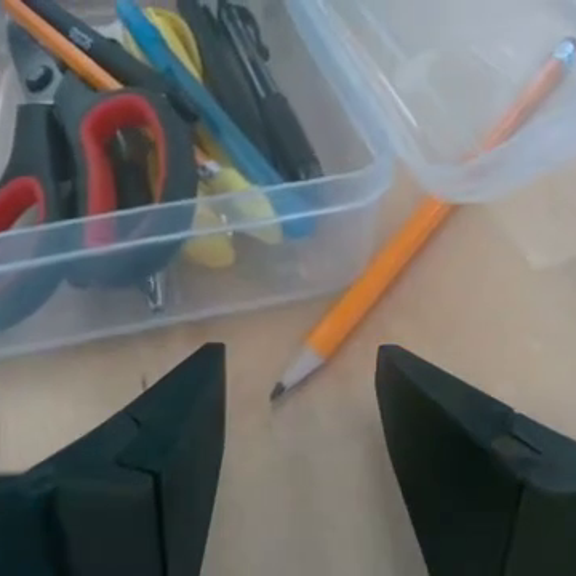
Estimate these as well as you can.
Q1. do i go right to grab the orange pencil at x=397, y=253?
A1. Yes.

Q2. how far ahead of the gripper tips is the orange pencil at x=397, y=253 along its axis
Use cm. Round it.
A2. It's 4 centimetres.

